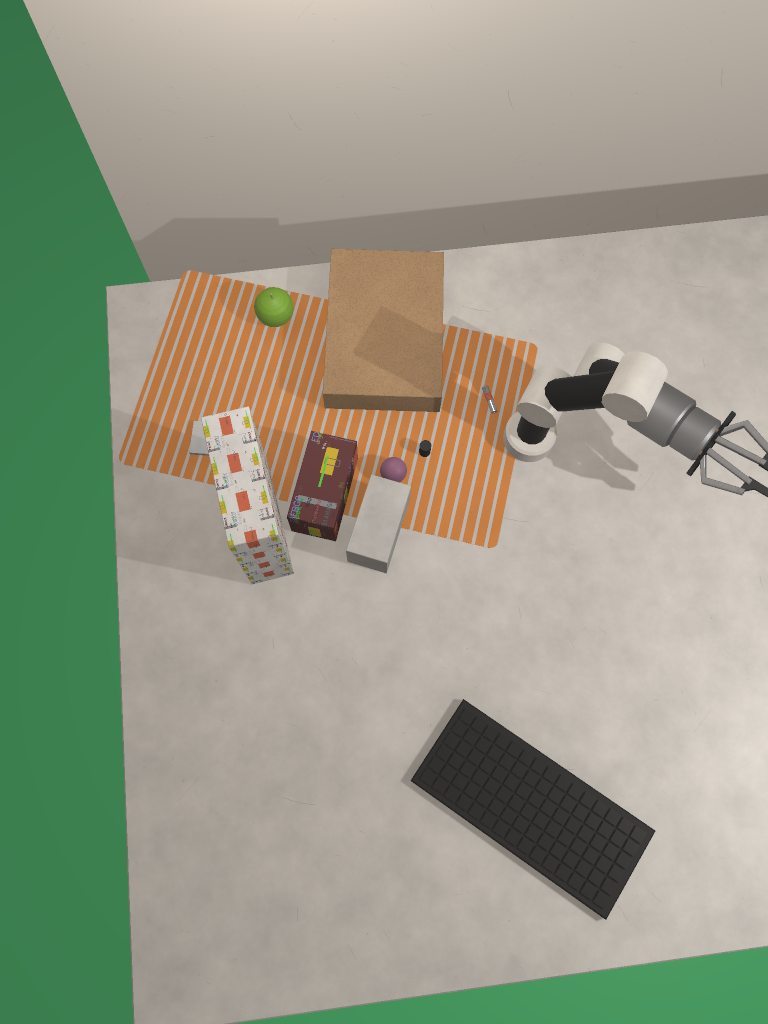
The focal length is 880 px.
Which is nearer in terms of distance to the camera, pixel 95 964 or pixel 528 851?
pixel 528 851

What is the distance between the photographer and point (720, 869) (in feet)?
3.787

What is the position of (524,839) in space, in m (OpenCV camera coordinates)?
(0.183, 0.427, 1.148)

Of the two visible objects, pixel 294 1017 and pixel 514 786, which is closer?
pixel 514 786

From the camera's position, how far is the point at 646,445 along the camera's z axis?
1.333 metres

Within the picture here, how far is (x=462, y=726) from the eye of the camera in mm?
1191

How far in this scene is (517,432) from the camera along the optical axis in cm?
129.8

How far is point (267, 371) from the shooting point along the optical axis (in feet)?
4.483

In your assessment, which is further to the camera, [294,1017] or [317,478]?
[294,1017]

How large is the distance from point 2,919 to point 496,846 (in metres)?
1.290

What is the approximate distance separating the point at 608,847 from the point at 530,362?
0.710 metres

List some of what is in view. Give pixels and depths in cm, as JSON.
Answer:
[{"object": "keyboard", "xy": [534, 808], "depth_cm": 116.0}, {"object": "ball", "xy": [393, 469], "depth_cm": 127.7}]

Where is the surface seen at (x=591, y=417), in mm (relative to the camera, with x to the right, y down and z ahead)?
(317, -145, 1346)

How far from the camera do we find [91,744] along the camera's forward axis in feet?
6.574

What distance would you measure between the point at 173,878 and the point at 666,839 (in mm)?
650

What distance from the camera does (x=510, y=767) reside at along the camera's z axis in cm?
117.5

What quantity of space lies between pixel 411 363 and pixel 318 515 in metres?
0.277

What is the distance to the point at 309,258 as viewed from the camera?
1840mm
